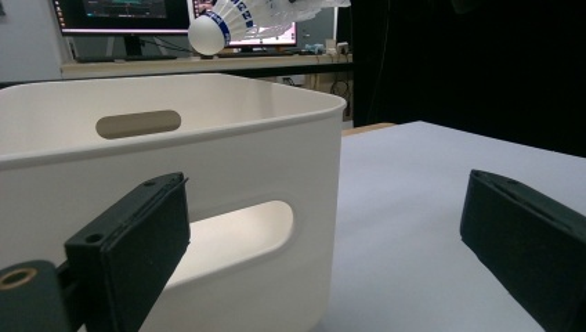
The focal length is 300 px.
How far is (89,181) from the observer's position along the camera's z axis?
9.4cm

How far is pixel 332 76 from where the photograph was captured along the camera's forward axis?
1.762 m

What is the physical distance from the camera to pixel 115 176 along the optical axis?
0.097m

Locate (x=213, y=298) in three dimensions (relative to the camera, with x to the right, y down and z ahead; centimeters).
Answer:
(-3.6, 6.0, 13.5)

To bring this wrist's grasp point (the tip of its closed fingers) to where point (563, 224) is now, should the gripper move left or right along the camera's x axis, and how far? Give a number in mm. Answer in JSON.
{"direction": "right", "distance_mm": 45}

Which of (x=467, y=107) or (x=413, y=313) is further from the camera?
(x=467, y=107)

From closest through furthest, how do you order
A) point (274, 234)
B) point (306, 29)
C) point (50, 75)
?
point (274, 234)
point (50, 75)
point (306, 29)

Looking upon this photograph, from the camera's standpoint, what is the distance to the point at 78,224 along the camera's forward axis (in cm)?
9.7

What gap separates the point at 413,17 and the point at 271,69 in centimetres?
70.7

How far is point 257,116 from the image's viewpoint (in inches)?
10.14

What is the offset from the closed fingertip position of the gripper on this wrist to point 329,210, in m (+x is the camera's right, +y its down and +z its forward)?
(0.010, 0.017, 0.050)

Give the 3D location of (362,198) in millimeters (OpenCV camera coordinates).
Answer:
(86, 40, 372)

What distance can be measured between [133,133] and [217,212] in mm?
251

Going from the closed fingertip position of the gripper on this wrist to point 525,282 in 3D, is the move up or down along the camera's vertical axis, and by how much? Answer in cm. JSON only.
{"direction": "down", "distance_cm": 2.0}

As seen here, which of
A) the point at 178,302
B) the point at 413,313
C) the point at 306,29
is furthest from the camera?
the point at 306,29

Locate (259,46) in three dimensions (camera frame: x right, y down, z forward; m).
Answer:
(-0.211, -0.735, 1.837)

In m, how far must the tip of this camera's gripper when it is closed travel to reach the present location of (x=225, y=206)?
0.040

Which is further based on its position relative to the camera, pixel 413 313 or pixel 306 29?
pixel 306 29

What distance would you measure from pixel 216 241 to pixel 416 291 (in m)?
0.178

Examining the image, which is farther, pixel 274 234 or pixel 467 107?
pixel 467 107

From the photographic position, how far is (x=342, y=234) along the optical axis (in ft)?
0.992

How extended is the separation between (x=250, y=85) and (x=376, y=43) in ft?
4.567

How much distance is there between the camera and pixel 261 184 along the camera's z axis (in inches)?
5.09

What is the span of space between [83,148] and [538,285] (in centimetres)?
12.4

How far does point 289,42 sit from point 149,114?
5.630ft

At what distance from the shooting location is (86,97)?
0.291 meters

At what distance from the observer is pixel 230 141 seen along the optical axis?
0.375 ft
